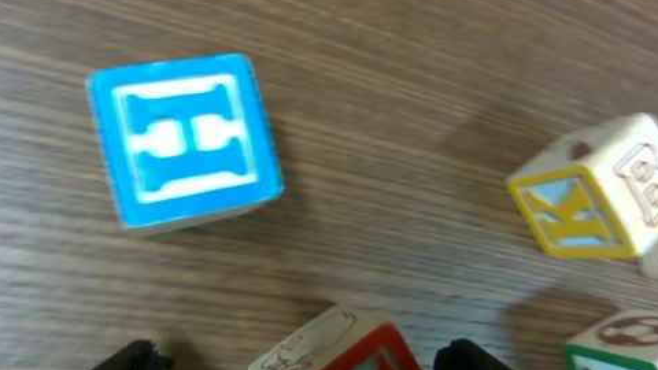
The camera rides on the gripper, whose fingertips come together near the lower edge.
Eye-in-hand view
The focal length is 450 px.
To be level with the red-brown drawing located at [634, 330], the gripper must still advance 33 mm.
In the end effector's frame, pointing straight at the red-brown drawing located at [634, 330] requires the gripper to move down.
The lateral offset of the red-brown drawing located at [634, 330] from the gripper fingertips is 101 mm to the right.
